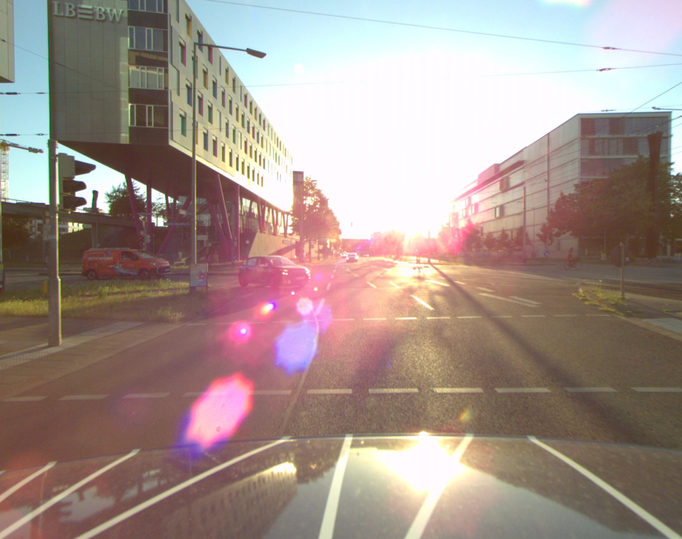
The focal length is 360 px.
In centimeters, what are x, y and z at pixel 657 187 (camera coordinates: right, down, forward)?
(4410, -1148, 4817)

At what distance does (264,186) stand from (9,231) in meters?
37.5

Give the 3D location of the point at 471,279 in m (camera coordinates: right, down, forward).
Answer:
(6.76, 0.49, 18.30)

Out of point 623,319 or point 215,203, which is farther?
point 215,203

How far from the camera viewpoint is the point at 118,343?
23.1 feet

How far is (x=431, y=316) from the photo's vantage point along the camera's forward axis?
8551 millimetres

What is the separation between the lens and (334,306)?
10725 mm

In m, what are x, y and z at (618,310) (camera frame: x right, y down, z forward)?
(6.55, 0.95, 8.29)

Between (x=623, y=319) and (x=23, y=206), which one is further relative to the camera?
(x=23, y=206)

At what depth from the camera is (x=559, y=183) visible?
68.9 metres

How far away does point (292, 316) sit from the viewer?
926 cm

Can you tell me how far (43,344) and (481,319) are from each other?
8328 mm

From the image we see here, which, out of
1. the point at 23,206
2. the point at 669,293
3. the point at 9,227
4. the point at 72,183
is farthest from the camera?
the point at 9,227

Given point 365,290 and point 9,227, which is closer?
point 365,290

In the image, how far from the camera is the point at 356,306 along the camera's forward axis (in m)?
10.4

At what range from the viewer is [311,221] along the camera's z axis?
52.7 m

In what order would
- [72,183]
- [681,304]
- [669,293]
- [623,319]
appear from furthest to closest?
1. [669,293]
2. [681,304]
3. [623,319]
4. [72,183]

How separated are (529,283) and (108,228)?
72.5 metres

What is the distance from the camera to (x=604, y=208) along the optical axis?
4444 cm

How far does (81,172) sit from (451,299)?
9781 mm

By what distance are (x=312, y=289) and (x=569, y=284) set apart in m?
10.9

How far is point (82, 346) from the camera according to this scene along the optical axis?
6.76 meters

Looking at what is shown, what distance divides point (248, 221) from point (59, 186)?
62460 millimetres
